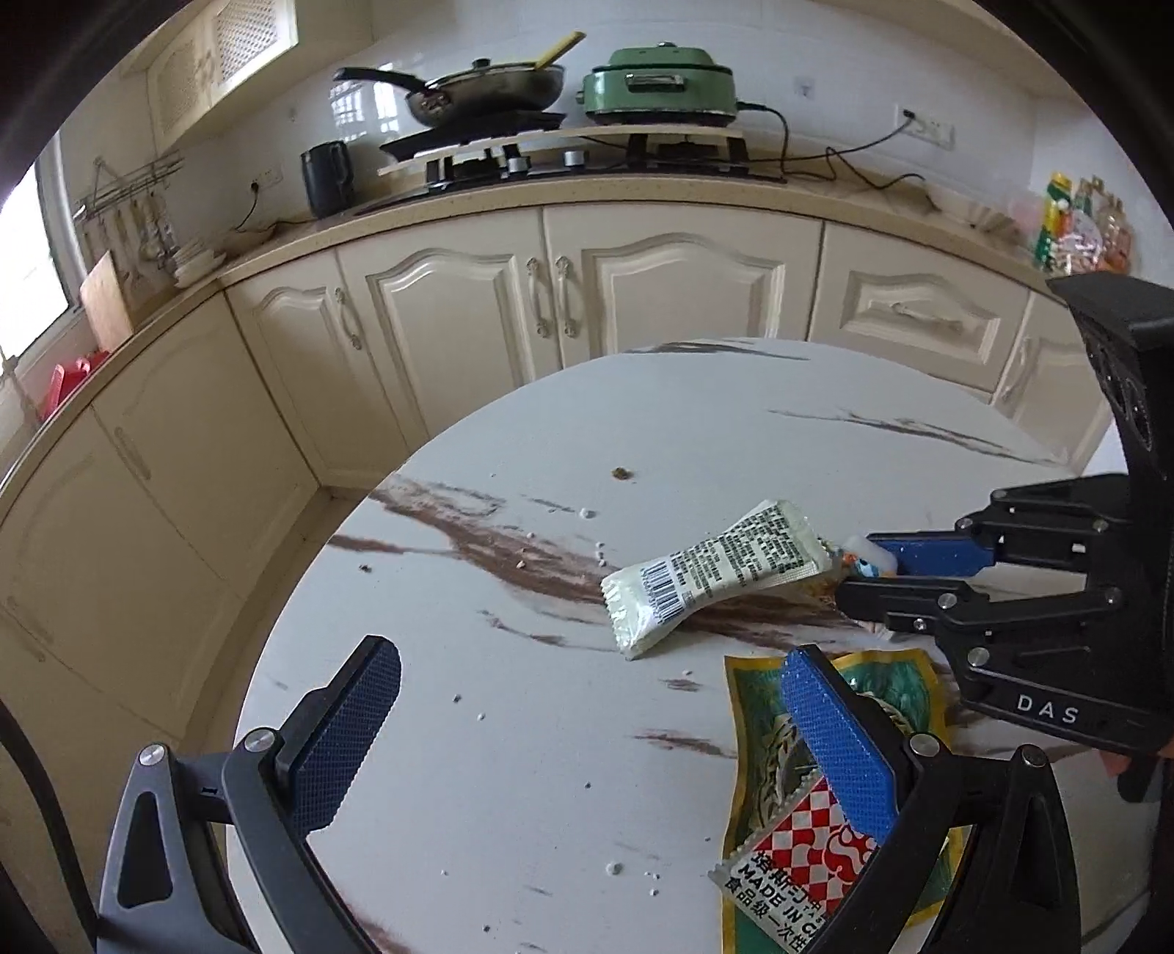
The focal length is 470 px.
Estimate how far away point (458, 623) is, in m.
0.188
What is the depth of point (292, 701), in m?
0.164
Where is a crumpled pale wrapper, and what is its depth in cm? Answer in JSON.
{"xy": [712, 579], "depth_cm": 16.5}
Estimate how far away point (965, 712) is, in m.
0.131
